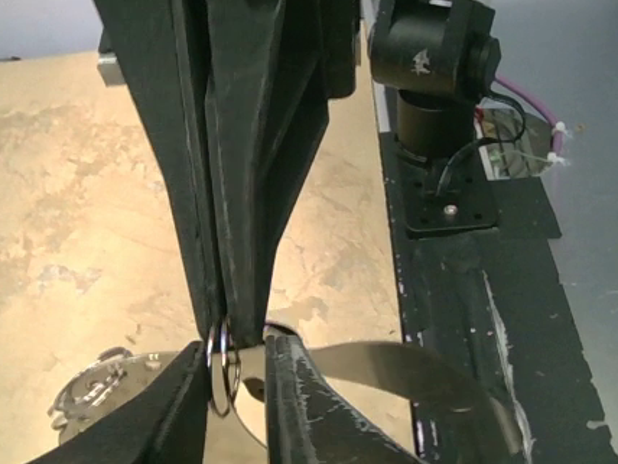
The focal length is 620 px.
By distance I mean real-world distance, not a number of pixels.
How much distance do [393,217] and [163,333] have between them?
0.201 m

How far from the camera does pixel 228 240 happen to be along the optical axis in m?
0.135

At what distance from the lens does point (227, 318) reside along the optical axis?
14.1cm

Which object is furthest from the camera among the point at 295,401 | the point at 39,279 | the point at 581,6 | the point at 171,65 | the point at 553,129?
the point at 581,6

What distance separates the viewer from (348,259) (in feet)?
1.584

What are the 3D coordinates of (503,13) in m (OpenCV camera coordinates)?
(0.206, -0.233, 0.676)

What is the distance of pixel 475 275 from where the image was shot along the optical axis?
0.454 meters

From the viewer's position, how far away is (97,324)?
0.464m

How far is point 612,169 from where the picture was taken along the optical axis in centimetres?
50.6

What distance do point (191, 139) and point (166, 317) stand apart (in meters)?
0.350

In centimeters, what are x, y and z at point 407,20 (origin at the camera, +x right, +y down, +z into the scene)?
(6.7, -14.5, 43.3)

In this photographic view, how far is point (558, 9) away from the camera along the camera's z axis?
669mm

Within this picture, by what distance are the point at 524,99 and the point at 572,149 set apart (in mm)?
74

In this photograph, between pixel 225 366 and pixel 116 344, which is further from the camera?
pixel 116 344

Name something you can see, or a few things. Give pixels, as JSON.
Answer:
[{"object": "small split ring", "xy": [223, 376]}]

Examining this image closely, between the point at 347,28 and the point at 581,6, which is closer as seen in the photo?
the point at 347,28

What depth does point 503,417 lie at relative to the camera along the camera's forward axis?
14.99 inches
